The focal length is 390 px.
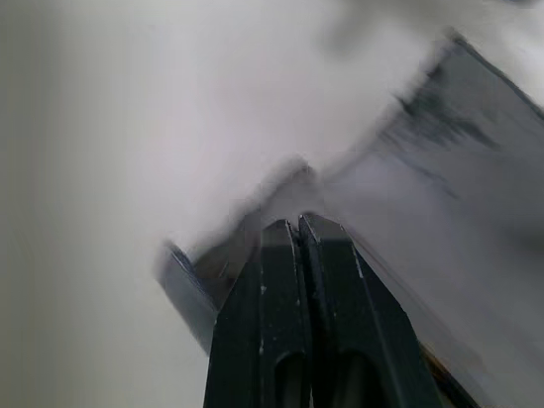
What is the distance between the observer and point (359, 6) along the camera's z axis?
0.564 ft

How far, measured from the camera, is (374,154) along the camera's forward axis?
0.133 m

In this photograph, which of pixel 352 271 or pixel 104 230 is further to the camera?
pixel 104 230

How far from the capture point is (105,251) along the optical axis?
125mm

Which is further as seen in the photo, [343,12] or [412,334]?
[343,12]

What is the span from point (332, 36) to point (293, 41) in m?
0.017

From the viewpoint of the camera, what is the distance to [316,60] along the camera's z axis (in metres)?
0.160

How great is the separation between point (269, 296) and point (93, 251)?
83 mm

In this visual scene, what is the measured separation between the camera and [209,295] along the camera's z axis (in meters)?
0.104

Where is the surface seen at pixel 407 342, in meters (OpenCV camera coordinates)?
(0.020, 0.020, 0.059)

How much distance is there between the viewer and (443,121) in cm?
13.4

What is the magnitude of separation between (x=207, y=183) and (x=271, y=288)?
0.237ft

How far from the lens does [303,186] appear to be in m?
0.129

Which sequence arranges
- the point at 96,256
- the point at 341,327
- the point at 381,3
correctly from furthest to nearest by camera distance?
the point at 381,3, the point at 96,256, the point at 341,327

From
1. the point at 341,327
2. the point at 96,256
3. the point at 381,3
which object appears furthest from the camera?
the point at 381,3

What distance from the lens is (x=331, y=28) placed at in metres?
0.168

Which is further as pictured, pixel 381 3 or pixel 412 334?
pixel 381 3

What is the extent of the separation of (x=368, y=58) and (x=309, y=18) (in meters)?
0.034

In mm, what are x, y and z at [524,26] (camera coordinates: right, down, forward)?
(100, -71, 156)

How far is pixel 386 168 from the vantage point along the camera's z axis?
12.8 centimetres

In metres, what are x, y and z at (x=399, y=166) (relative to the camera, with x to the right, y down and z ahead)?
(0.041, -0.012, 0.128)

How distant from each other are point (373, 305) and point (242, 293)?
2.2 centimetres

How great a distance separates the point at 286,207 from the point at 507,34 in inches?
4.54
